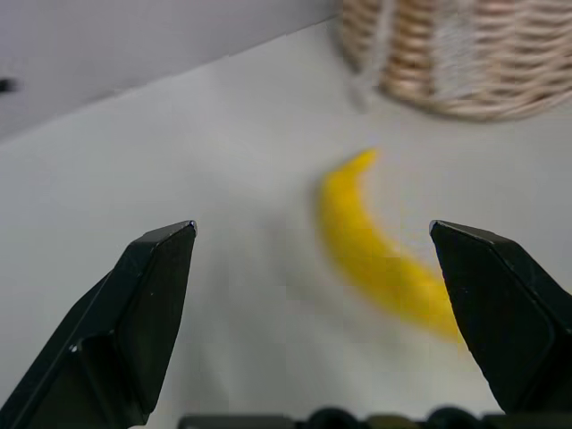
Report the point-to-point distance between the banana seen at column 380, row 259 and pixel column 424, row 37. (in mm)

135 millimeters.

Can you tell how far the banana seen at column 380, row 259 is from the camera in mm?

155 millimeters.

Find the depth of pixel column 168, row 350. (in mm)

79 millimeters.

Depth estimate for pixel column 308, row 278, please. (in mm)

183 millimeters.

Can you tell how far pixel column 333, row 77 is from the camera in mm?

285 millimeters.

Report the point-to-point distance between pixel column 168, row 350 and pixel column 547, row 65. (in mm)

254 millimeters.

